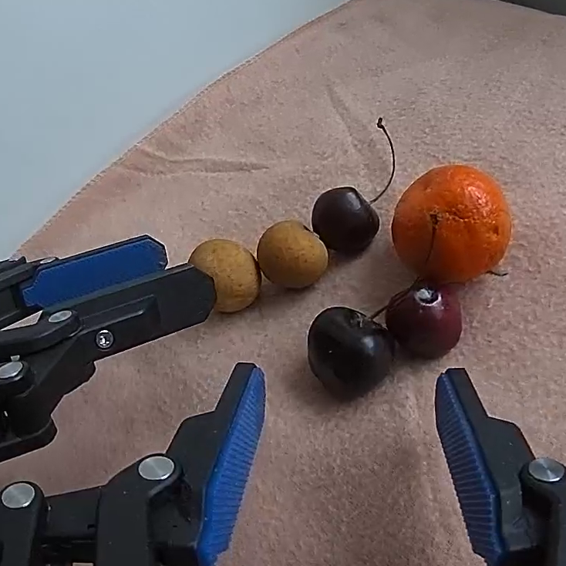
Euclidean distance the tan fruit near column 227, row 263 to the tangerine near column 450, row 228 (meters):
0.078
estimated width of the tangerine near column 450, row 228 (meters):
0.039
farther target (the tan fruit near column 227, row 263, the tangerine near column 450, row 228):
tan fruit
